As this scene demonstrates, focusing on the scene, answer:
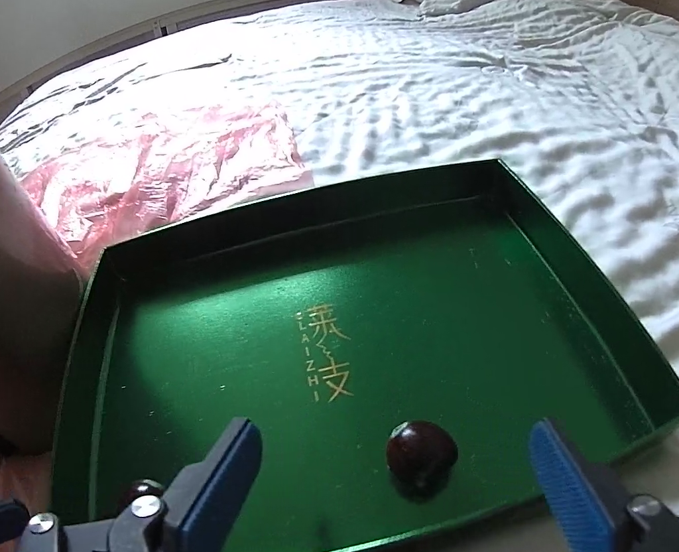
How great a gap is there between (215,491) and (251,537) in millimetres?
88

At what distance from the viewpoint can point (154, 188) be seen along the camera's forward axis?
33.7 centimetres

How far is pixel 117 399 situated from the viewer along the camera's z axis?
0.679 ft

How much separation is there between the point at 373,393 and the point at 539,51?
70.5 cm

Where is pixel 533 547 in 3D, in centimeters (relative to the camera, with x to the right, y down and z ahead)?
(7.3, 10.6, 12.0)

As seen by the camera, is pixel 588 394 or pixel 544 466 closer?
pixel 544 466

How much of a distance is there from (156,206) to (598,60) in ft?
2.316

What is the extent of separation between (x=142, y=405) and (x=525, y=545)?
0.667 feet

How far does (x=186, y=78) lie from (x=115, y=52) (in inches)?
56.76

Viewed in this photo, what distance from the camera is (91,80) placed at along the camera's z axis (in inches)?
35.52

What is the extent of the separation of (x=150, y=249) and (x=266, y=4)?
5.890 feet

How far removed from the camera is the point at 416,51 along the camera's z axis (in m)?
0.578

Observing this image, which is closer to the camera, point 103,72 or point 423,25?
point 423,25

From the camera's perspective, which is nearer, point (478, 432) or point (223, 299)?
point (478, 432)

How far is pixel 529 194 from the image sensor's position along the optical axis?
0.805ft

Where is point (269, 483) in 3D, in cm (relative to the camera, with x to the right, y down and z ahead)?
(-3.4, 9.2, 16.5)

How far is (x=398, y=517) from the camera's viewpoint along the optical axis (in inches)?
5.81

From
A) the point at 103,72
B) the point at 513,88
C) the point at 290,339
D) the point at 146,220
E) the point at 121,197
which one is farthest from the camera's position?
the point at 103,72

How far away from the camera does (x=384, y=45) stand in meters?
0.625

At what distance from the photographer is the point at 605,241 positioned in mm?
241

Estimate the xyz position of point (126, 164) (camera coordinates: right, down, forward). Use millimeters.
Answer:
(-236, -125, 394)

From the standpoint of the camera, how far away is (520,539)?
125 mm

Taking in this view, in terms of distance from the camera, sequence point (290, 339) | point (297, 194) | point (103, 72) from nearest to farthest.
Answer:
point (290, 339) → point (297, 194) → point (103, 72)
